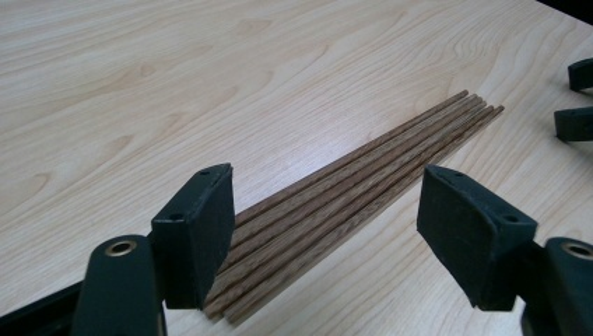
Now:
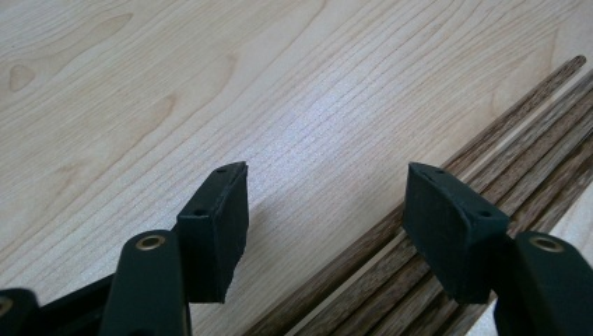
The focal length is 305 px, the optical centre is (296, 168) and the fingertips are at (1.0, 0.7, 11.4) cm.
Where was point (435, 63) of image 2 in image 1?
[385, 86]
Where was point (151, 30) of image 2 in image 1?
[223, 55]
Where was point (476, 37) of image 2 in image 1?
[407, 76]
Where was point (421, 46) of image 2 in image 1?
[377, 77]
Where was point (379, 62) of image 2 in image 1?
[353, 82]
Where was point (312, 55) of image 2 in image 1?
[316, 75]
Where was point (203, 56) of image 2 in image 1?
[254, 70]
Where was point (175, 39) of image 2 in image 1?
[237, 61]
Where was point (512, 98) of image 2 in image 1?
[425, 106]
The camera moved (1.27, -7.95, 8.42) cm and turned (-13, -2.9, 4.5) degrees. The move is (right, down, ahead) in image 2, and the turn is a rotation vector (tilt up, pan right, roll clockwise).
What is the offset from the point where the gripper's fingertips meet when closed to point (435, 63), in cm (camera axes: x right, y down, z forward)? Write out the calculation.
Match in image 1: (385, 86)
Lens distortion: small
Without the rotation = (385, 86) rotated by (13, 2.9, -4.5) degrees = (401, -5)
Parallax in y = -5 - 63 = -68 px
Pixels from centre = -5 - 168 = -173 px
Depth = (focal length × move down - pixels from centre × move ahead) / parallax = (305 × (-7.95) - (-173) × 8.42) / (-68) = (-2424.75 - (-1456.66)) / (-68) = -968.09 / (-68) = 14.2 cm
Right of the camera = (x - centre x) × depth / focal length = (435 - 296) × 14.2 / 305 = 6.5 cm
Down from the camera = (y - centre y) × depth / focal length = (63 - 168) × 14.2 / 305 = -4.9 cm
From the fingertips = (right, down, depth) - fingertips = (6.5, -4.9, 14.2) - (1.0, 0.7, 11.4) = (5.5, -5.6, 2.8) cm
Between the fingers? no
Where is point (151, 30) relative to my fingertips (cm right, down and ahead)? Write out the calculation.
Match in image 1: (223, 55)
Lens distortion: small
Without the rotation = (223, 55) rotated by (13, 2.9, -4.5) degrees = (219, -24)
Parallax in x = 219 - 151 = 68 px
Pixels from centre = 219 - 296 = -77 px
Depth = (focal length × move right - pixels from centre × move ahead) / parallax = (305 × 1.27 - (-77) × 8.42) / 68 = (387.35 - (-648.34)) / 68 = 1035.69 / 68 = 15.2 cm
Right of the camera = (x - centre x) × depth / focal length = (151 - 296) × 15.2 / 305 = -7.2 cm
Down from the camera = (y - centre y) × depth / focal length = (30 - 168) × 15.2 / 305 = -6.9 cm
From the fingertips = (right, down, depth) - fingertips = (-7.2, -6.9, 15.2) - (1.0, 0.7, 11.4) = (-8.2, -7.6, 3.8) cm
Between the fingers? no
